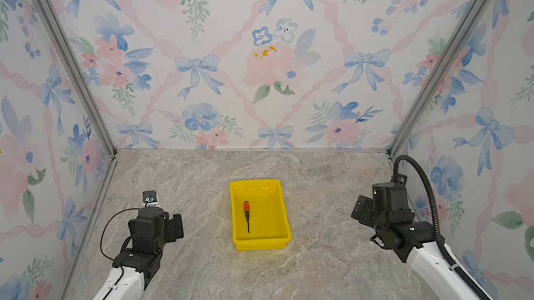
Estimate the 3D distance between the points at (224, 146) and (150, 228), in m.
0.677
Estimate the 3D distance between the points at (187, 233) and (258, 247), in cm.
24.4
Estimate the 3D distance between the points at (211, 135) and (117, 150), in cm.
41.6
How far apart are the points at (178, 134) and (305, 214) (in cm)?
59.1
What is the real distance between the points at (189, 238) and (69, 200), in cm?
40.9
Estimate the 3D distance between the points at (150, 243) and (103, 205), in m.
0.519
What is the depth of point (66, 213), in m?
0.948
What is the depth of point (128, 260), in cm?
61.1
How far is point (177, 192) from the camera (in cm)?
109.1
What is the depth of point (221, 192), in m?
1.094
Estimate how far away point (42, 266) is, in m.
0.826
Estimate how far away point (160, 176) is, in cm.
114.4
